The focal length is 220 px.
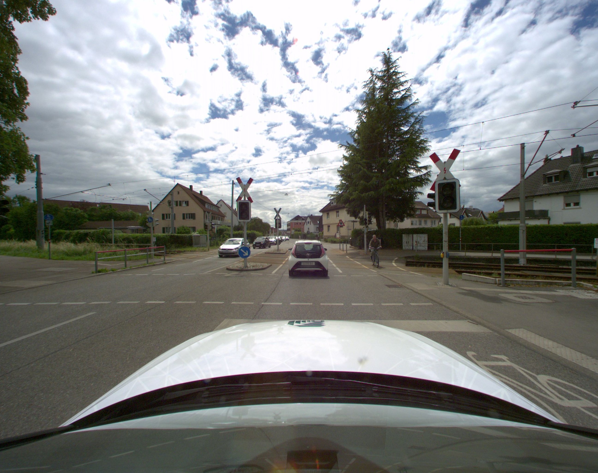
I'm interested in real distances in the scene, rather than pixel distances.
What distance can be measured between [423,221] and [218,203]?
60.3 m

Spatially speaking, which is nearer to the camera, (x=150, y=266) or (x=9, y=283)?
(x=9, y=283)

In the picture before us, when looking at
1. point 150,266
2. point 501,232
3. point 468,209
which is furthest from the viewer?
point 468,209

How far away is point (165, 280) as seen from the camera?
822 cm

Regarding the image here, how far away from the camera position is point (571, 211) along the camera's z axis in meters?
24.3

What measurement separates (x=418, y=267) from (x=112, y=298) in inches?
493

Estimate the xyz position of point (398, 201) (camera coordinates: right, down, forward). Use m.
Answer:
(9.88, -3.40, 23.24)

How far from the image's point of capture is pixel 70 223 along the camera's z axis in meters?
44.1

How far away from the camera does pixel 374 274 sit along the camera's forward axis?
9518 millimetres

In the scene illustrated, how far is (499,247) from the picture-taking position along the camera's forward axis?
17470mm

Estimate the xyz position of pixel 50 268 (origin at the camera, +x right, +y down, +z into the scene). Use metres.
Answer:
(-12.75, 1.64, 11.31)

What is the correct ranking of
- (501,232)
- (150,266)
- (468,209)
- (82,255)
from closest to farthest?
(150,266) < (82,255) < (501,232) < (468,209)

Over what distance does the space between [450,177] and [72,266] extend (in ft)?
58.3

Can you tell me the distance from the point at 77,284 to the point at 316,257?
8.59 metres

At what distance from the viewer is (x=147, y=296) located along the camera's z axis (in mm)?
6025

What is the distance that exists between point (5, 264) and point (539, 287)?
78.8 feet

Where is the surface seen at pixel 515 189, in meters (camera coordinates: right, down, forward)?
(27.63, -5.82, 29.10)

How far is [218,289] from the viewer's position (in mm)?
6656

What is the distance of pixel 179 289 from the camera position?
6.71 metres

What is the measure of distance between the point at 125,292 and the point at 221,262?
8079 mm

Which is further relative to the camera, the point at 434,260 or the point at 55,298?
the point at 434,260

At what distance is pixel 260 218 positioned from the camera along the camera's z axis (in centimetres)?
6653

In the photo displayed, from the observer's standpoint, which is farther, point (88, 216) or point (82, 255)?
point (88, 216)
